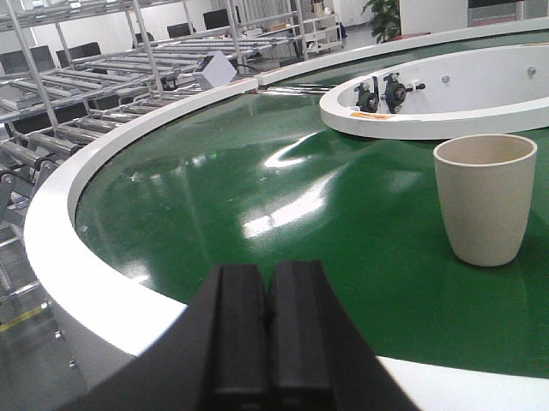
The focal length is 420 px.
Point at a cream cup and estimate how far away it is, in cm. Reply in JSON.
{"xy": [485, 199], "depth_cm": 33.9}
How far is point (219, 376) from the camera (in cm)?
7.9
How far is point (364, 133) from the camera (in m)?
0.743
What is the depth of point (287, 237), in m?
0.488
